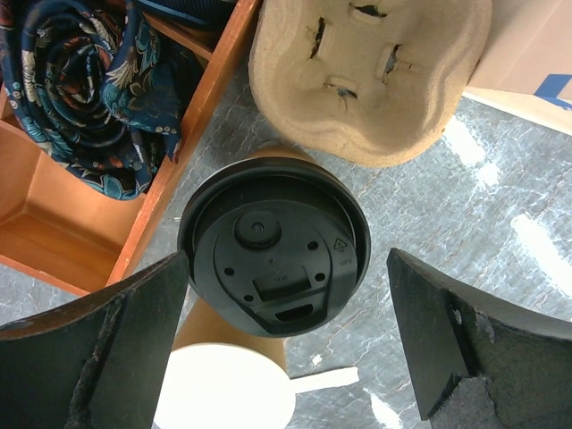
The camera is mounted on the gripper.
Seen from the wrist camera, the wooden tray @ (68, 236) is offset from the fingertips by sixteen centimetres left.
The approach-axis offset between the TCP and the wooden tray @ (68, 236) is seven centimetres.
